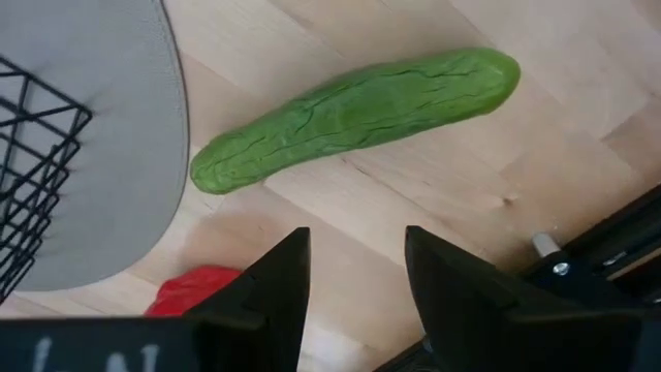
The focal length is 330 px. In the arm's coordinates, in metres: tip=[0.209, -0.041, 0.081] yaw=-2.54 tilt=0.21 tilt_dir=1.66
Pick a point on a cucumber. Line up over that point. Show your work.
Cucumber: at (355, 109)
Spot straight below the gripper: (360, 130)
Gap right in the image ≈ -0.003 m
Gap up in the image ≈ 0.025 m
Image right, in the arm's axes = (cos(yaw), sin(yaw)) = (cos(-2.54), sin(-2.54)) = (-0.824, -0.566)
Image up, in the arm's axes = (-sin(yaw), cos(yaw)) = (0.566, -0.824)
Move = gap right × image right + gap up × image up = -0.003 × (-0.824, -0.566) + 0.025 × (0.566, -0.824) = (0.017, -0.019) m
Target = tip + move = (0.209, -0.041) + (0.017, -0.019) = (0.226, -0.060) m
Distance to move = √(0.017² + (-0.019)²) = 0.025 m
Lined up to begin with (within 0.02 m)? 0.025 ≥ 0.02, so no
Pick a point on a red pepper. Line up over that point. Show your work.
Red pepper: at (196, 291)
Spot straight below the gripper: (360, 130)
Gap right in the image ≈ -0.110 m
Gap up in the image ≈ -0.114 m
Image right, in the arm's axes = (cos(yaw), sin(yaw)) = (cos(-2.54), sin(-2.54)) = (-0.824, -0.566)
Image up, in the arm's axes = (-sin(yaw), cos(yaw)) = (0.566, -0.824)
Move = gap right × image right + gap up × image up = -0.110 × (-0.824, -0.566) + (-0.114) × (0.566, -0.824) = (0.026, 0.156) m
Target = tip + move = (0.209, -0.041) + (0.026, 0.156) = (0.235, 0.115) m
Distance to move = √(0.026² + 0.156²) = 0.158 m
Lined up to begin with (within 0.02 m)? 0.158 ≥ 0.02, so no
